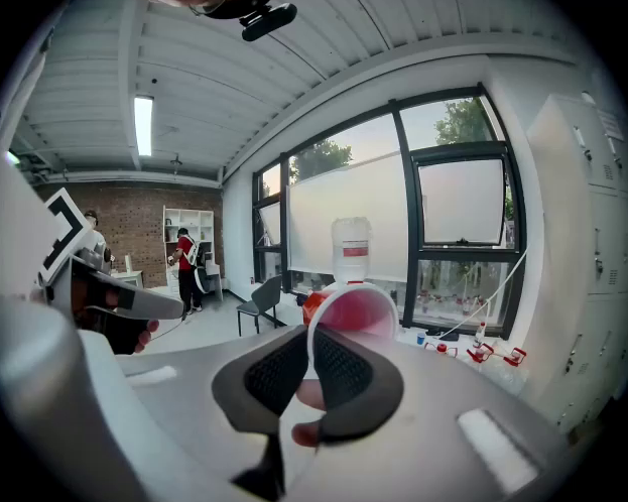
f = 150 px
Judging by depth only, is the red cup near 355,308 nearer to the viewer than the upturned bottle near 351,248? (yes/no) yes
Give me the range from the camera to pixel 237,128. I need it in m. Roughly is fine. 1.75 m
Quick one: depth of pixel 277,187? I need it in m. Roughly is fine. 2.42 m
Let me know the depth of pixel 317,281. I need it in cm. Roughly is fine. 202 cm
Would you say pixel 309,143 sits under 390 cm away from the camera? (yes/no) yes
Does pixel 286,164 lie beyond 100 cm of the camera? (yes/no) yes
